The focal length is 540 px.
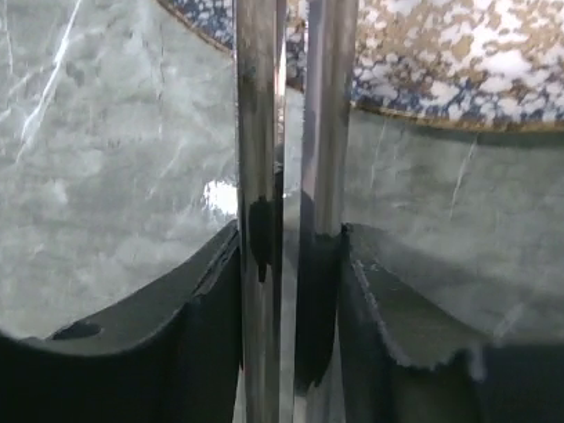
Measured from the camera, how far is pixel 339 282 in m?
0.128

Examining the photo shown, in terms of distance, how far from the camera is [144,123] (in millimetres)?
174

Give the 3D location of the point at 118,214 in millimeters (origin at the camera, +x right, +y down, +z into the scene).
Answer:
(-54, 1, 183)

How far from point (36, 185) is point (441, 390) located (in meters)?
0.184

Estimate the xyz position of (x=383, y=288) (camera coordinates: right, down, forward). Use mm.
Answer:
(18, 14, 97)

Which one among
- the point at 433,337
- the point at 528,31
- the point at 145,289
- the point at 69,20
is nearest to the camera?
the point at 433,337

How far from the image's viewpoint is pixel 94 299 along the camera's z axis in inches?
7.58

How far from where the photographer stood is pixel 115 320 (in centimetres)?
8.3

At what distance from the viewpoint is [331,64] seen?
112mm

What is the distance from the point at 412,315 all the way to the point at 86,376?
53 millimetres

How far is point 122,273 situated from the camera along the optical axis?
186mm

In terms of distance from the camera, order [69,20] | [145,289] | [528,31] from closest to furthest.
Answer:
[145,289] < [528,31] < [69,20]

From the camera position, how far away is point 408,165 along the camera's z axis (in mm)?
146

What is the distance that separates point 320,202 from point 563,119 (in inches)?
2.18

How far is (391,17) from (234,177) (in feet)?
0.218

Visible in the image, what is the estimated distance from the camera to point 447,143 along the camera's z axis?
14.1cm

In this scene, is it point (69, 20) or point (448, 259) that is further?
point (69, 20)

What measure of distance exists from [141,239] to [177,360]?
0.115m

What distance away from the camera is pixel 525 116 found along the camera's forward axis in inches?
4.37

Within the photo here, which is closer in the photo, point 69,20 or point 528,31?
point 528,31

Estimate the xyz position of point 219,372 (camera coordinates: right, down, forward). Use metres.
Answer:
(-0.011, 0.029, 0.102)

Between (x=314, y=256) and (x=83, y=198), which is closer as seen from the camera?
(x=314, y=256)

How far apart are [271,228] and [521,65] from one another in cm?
6.8
